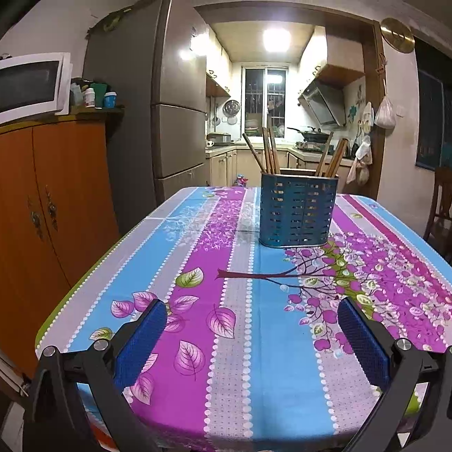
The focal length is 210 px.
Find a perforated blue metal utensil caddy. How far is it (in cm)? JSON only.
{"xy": [297, 201], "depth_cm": 37.3}
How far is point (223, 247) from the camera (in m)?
0.413
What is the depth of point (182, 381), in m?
0.173
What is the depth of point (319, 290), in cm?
30.6
